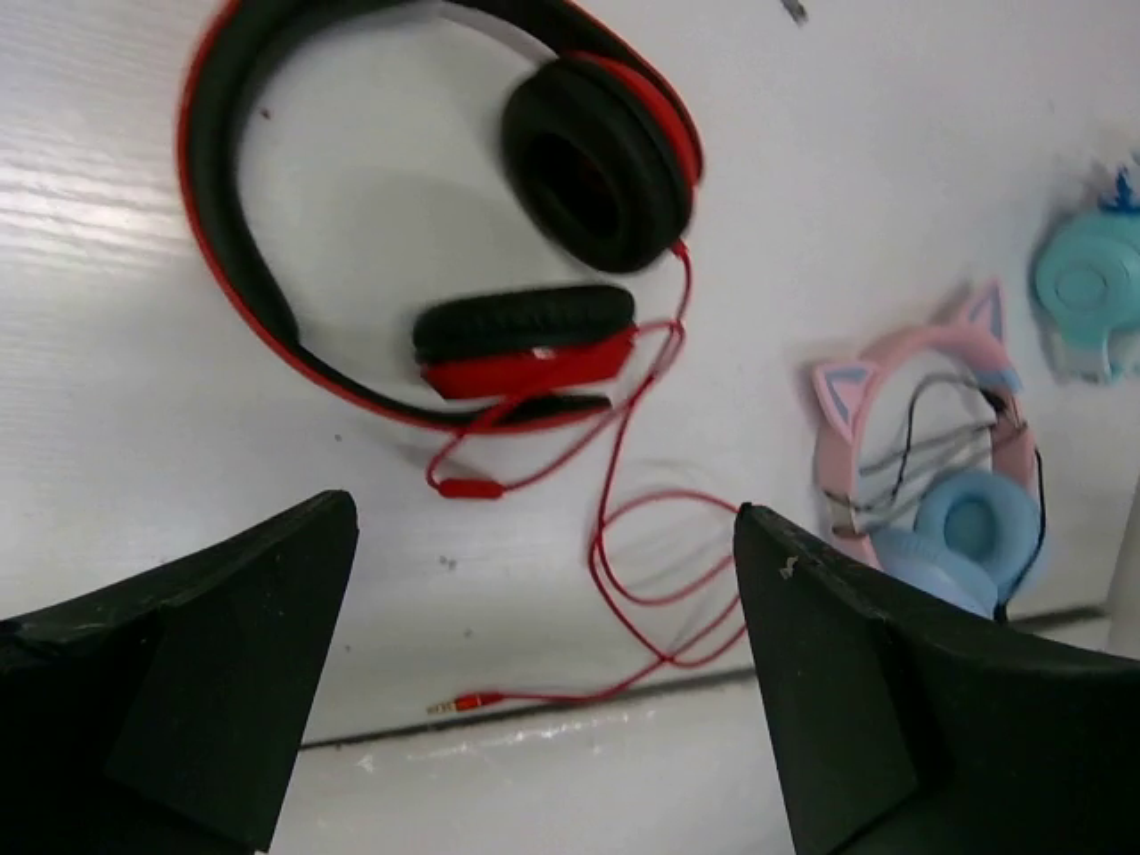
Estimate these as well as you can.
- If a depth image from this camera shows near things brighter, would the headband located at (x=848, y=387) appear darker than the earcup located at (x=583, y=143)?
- Yes
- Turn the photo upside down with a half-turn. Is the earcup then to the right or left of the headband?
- Right
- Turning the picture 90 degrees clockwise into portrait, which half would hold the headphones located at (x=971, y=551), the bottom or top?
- Bottom
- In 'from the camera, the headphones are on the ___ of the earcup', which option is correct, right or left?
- Right
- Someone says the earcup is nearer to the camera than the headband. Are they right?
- Yes
